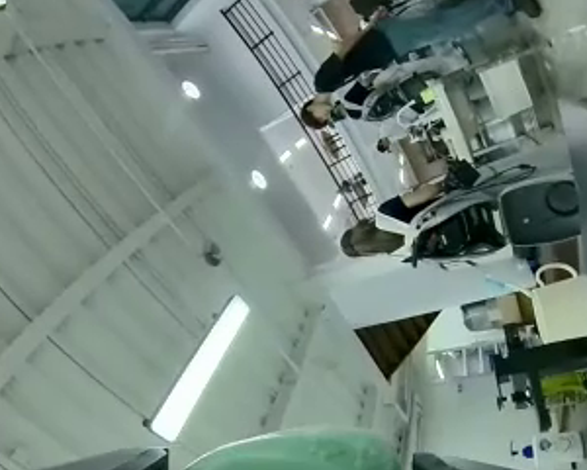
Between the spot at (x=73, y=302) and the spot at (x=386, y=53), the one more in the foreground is the spot at (x=73, y=302).
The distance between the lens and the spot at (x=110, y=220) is one hundred ninety centimetres.
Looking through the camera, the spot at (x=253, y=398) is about two hundred twenty-four centimetres away.
